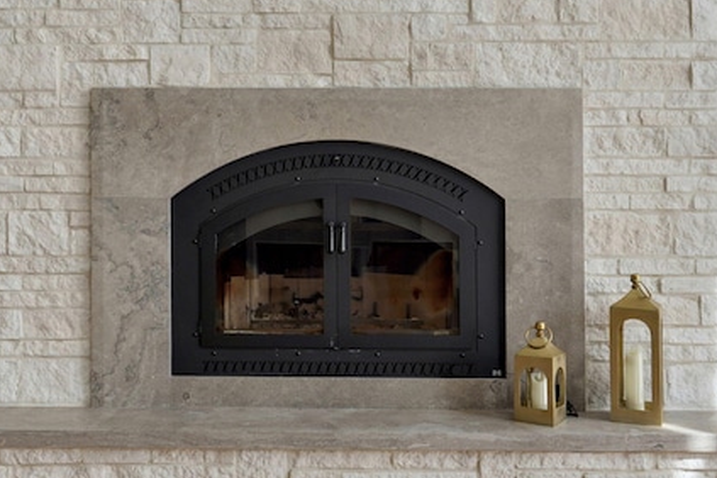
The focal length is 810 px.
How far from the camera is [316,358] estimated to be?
2618 millimetres

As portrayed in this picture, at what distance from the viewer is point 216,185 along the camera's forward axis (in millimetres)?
2636

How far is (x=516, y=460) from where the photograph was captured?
2250 mm

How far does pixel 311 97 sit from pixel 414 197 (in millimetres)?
467

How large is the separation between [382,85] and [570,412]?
3.91ft

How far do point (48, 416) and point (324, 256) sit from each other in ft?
3.25

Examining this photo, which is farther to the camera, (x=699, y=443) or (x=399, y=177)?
(x=399, y=177)

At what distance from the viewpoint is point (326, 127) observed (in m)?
2.62

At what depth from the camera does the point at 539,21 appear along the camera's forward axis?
2.64 metres

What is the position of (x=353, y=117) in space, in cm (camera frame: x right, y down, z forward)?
(-2, -39, 262)

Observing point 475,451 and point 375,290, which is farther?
point 375,290

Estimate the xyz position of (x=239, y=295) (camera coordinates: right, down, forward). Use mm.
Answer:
(-398, 190, 2682)

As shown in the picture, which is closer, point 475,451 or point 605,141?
point 475,451

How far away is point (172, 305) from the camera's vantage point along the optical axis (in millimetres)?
2619

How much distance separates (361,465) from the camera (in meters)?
2.24

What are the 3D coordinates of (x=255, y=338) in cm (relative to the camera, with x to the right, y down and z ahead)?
(-34, 33, 263)

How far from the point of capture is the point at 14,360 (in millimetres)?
2580

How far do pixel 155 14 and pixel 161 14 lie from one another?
2 centimetres

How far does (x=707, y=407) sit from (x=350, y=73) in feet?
5.13

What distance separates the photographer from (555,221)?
103 inches

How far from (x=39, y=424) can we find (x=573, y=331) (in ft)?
5.44
